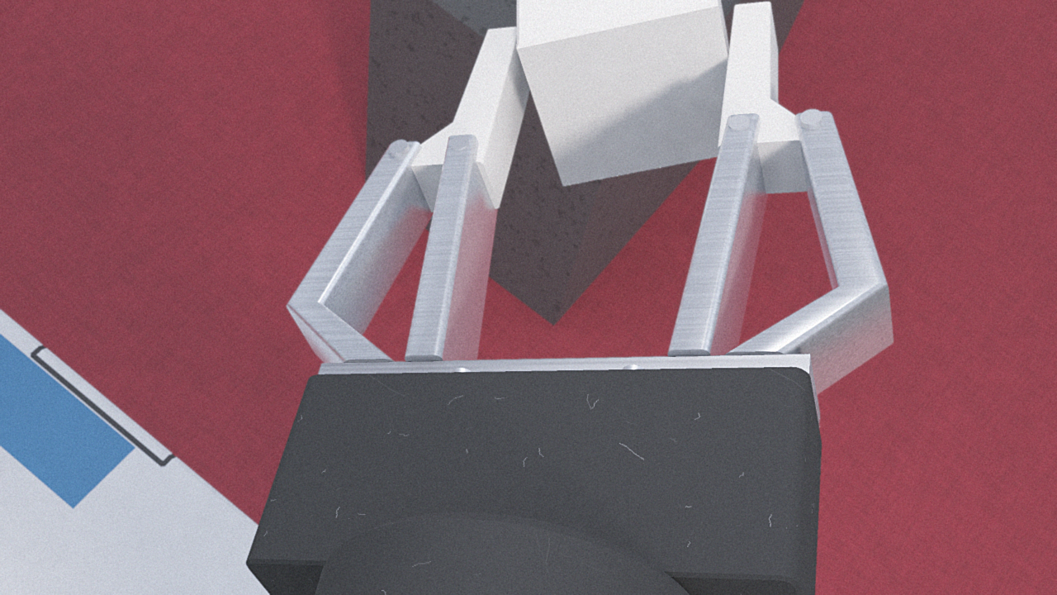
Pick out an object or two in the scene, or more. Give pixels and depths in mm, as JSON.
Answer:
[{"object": "cube", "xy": [624, 82], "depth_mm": 308}]

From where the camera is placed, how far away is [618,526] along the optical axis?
0.223m

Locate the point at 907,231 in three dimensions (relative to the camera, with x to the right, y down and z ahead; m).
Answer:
(0.464, -0.080, 1.635)

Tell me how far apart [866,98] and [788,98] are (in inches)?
4.14

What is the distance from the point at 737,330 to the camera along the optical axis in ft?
0.885

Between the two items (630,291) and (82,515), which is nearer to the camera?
(82,515)

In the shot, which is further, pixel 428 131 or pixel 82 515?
pixel 428 131

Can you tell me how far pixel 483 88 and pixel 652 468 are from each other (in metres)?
0.123

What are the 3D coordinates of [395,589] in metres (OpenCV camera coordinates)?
(-0.020, 0.044, 0.202)

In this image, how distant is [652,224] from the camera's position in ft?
5.230

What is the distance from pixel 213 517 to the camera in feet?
1.923

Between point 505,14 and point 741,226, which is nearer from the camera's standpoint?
point 741,226

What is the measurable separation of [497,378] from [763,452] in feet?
0.175

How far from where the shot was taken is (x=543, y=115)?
1.036ft

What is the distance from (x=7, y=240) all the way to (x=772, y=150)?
1.353 metres

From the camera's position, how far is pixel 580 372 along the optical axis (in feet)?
0.810

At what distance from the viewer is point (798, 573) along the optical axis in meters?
0.212

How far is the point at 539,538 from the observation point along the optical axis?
0.204m
